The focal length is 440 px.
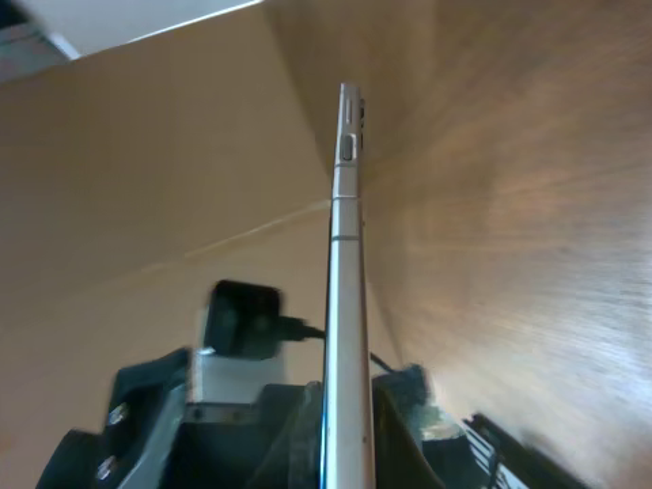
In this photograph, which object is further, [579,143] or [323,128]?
[323,128]

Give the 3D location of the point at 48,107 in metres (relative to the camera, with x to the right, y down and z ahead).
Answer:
(-0.502, -0.248, 0.827)

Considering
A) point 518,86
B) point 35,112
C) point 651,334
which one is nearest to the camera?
point 651,334

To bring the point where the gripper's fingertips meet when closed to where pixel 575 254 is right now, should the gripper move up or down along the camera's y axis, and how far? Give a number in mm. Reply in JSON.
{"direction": "up", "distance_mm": 29}

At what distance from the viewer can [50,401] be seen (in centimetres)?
83.0

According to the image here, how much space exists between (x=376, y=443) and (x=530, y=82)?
0.227m

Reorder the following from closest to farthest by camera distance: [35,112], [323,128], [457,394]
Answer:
[457,394] < [323,128] < [35,112]

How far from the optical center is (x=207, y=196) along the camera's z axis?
86.0 cm

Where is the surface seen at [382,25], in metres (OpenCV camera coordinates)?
(0.050, -0.194, 0.384)

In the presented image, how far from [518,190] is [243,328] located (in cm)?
19.3

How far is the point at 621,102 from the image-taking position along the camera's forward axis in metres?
0.182

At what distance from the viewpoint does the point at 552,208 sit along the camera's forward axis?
0.252 meters

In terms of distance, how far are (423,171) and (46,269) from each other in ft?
2.422

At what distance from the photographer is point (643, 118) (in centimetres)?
17.4

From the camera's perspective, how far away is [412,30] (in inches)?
13.22

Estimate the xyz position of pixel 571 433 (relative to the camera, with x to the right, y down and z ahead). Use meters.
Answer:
(0.188, 0.145, 0.324)

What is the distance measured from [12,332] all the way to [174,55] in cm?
58.8

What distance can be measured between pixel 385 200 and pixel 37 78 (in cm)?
69.5

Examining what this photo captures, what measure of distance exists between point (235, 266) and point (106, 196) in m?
0.268

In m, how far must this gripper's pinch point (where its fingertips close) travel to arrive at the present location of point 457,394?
0.532

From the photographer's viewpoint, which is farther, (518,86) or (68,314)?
(68,314)

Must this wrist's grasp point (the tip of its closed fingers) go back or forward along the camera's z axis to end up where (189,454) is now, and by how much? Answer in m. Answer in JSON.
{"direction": "forward", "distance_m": 0.123}

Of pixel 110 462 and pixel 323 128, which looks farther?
pixel 323 128

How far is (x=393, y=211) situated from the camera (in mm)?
548

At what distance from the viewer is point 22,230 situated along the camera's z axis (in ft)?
2.710

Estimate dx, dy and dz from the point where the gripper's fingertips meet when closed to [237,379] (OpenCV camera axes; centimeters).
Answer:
(-5.6, 4.1, 15.7)

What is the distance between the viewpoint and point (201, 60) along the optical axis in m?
0.859
